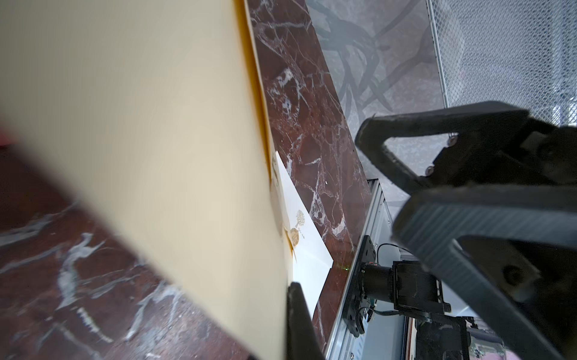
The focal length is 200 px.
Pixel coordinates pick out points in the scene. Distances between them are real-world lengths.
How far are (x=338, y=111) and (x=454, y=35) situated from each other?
23.3 cm

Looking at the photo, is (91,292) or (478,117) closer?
(478,117)

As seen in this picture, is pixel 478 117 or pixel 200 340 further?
pixel 200 340

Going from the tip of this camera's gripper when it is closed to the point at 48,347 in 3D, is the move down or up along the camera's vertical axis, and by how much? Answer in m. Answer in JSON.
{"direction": "down", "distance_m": 0.045}

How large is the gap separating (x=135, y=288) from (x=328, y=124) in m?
0.41

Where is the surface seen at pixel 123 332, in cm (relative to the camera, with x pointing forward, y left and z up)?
(14.8, 12.0, -10.6)

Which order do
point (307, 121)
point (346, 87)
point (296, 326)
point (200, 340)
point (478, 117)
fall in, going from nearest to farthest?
1. point (296, 326)
2. point (478, 117)
3. point (200, 340)
4. point (307, 121)
5. point (346, 87)

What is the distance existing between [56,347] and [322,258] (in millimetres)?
305

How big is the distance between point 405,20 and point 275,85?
355mm

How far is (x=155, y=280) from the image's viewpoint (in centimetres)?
16.7

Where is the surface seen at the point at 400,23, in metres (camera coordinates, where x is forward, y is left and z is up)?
(0.448, -0.251, 0.324)

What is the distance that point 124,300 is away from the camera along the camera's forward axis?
151 mm

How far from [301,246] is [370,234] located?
0.31m

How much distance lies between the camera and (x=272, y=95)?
31.3cm

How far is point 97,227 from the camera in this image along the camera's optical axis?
0.14 meters

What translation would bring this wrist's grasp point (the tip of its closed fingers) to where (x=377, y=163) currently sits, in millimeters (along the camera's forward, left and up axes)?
(22, -52, 59)

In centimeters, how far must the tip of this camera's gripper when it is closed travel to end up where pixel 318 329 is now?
28.7

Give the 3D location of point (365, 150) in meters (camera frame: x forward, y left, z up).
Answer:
(0.113, -0.044, 0.015)

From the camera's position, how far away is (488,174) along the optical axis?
116 mm

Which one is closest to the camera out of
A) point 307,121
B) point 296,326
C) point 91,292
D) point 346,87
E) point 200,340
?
point 296,326

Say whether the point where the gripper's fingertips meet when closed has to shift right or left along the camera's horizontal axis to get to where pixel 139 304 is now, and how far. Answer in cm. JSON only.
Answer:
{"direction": "left", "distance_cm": 11.5}

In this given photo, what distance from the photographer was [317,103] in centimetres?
41.9

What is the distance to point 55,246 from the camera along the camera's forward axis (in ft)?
0.42

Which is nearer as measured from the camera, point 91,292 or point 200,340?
point 91,292

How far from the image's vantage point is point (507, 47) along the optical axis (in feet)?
1.25

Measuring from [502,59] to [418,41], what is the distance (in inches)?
6.11

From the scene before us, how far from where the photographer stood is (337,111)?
494mm
